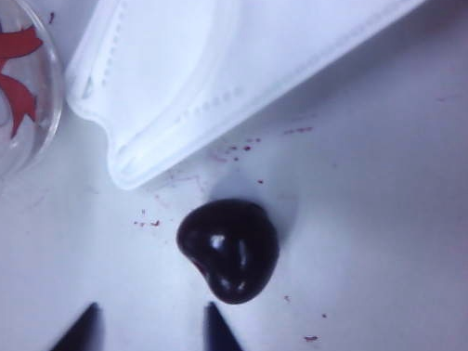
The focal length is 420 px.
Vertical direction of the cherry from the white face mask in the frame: down
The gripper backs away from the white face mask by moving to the left.
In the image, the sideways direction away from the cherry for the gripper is left.
